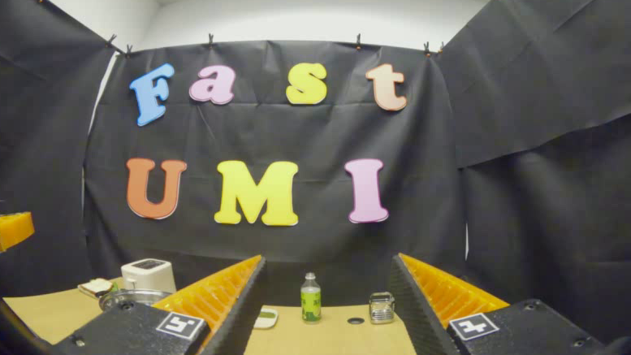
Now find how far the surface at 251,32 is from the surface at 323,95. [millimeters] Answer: The surface at 323,95 and the surface at 251,32 are 836 mm apart.
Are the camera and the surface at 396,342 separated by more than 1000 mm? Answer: No
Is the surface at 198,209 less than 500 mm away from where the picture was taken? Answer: No
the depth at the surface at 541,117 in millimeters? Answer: The distance between the lens and the surface at 541,117 is 584 mm.
